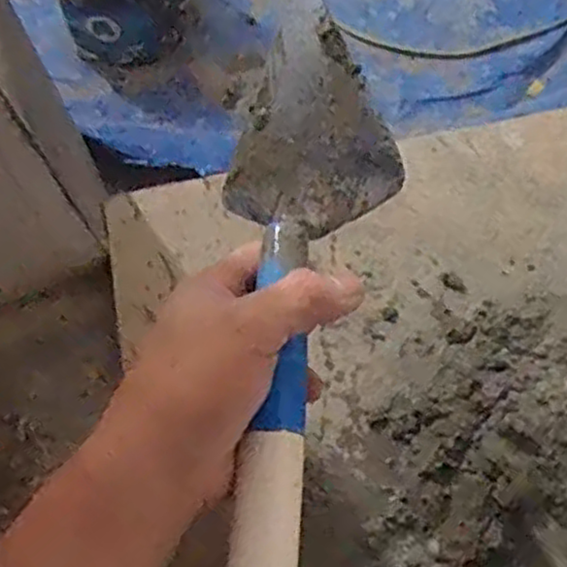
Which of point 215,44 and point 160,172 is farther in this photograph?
point 215,44

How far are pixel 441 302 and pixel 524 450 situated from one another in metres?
0.15

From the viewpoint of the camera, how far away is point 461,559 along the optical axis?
0.51 m

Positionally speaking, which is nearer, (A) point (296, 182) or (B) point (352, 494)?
(A) point (296, 182)

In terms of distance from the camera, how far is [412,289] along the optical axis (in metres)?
0.64

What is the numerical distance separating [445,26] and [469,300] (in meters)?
0.38

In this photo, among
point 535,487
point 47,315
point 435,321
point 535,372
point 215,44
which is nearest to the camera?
point 535,487

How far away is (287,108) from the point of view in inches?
15.89

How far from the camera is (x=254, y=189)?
409 millimetres

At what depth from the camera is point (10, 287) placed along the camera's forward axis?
65.8 centimetres

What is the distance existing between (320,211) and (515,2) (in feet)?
2.01

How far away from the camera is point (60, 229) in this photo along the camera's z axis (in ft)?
2.10

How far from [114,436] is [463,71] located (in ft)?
2.21

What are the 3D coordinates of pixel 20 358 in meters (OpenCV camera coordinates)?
(-0.251, 0.071, 0.712)

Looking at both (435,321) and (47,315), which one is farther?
(47,315)

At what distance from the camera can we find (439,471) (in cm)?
54.9

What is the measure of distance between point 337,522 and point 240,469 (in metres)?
0.29

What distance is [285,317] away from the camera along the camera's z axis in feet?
0.98

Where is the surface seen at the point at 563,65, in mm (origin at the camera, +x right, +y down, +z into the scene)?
(315, -245, 816)

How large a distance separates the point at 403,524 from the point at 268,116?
32.9 centimetres

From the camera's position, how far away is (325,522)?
22.62 inches

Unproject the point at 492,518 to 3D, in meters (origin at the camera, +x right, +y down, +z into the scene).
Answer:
(0.144, 0.161, 0.515)

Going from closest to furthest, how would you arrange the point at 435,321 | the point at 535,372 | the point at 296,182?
the point at 296,182
the point at 535,372
the point at 435,321
